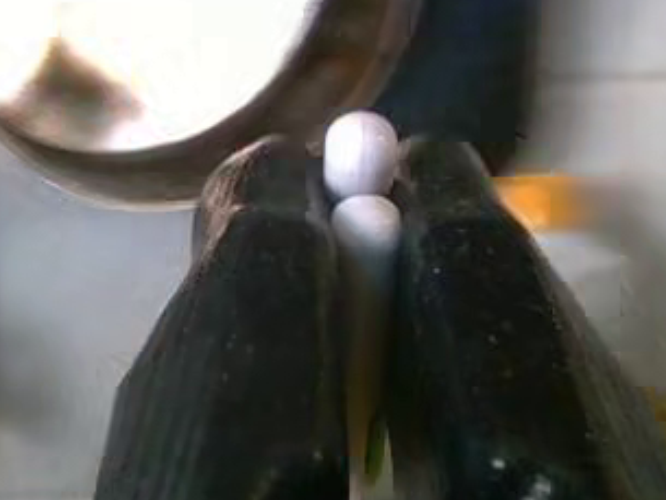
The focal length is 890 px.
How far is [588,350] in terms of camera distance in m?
0.068

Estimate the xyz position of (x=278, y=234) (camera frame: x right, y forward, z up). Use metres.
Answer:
(-0.005, 0.074, 0.001)

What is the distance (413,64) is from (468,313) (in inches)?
15.59

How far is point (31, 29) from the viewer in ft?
1.374

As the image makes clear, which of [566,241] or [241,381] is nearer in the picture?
[241,381]

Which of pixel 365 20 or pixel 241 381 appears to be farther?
pixel 365 20

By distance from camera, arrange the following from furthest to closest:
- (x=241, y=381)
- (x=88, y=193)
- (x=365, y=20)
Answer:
(x=88, y=193)
(x=365, y=20)
(x=241, y=381)

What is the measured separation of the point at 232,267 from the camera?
0.070m

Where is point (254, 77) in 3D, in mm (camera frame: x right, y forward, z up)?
(-37, 405, 81)

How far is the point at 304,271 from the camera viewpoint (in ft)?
0.231

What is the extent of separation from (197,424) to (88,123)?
394mm

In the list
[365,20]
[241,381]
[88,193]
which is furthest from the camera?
[88,193]

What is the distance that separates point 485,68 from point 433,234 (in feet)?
1.318

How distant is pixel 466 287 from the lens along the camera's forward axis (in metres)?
0.069

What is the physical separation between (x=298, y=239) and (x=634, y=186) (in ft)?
1.613

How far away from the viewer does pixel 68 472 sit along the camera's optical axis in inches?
21.23

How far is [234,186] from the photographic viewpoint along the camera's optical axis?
87mm

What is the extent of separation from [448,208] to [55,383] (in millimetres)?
487

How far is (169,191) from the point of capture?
460mm

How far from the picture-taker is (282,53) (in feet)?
1.310

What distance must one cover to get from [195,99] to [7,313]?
19.3 centimetres

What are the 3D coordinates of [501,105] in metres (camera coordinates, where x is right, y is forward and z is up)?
(0.089, 0.467, 0.077)
